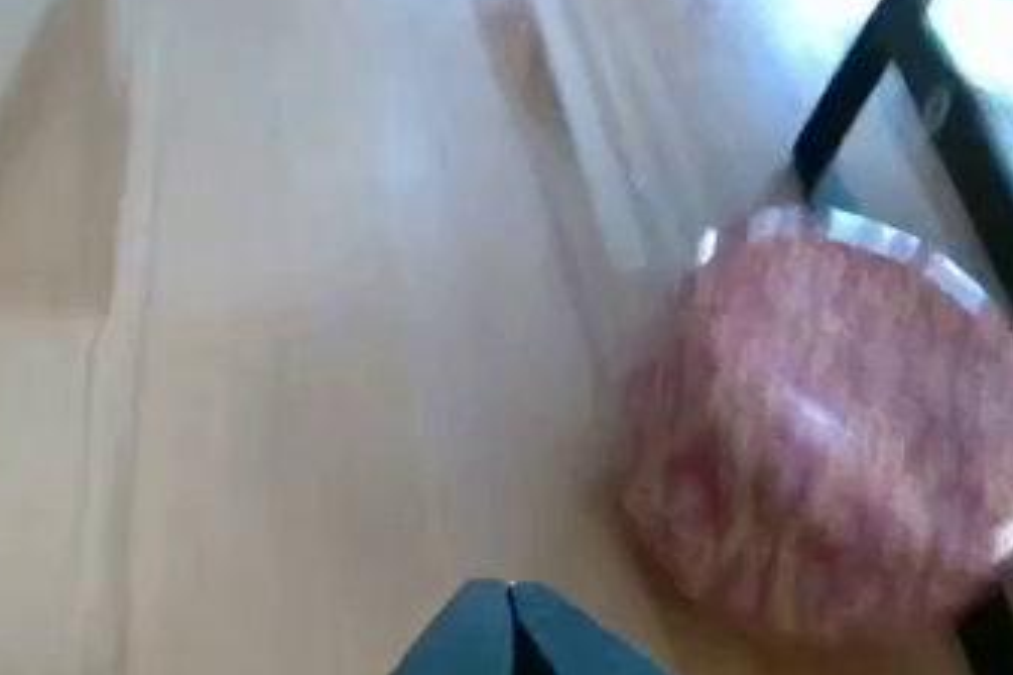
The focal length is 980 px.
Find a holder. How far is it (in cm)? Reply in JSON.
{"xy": [839, 470], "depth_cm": 13.0}
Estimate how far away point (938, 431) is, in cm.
13.7
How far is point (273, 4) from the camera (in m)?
0.23
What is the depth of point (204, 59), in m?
0.21
